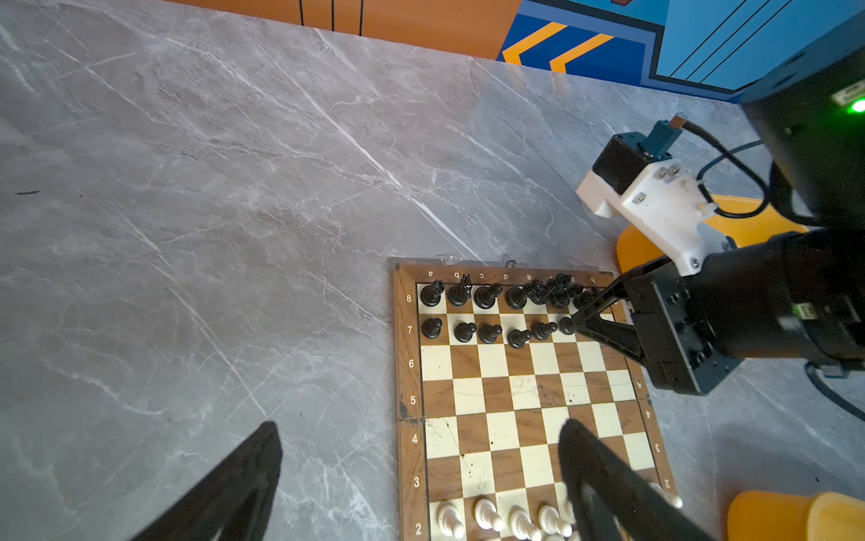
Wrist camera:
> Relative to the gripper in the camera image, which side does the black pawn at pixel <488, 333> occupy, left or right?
Right.
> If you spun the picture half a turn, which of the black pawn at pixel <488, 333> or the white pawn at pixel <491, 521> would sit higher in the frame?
The white pawn.
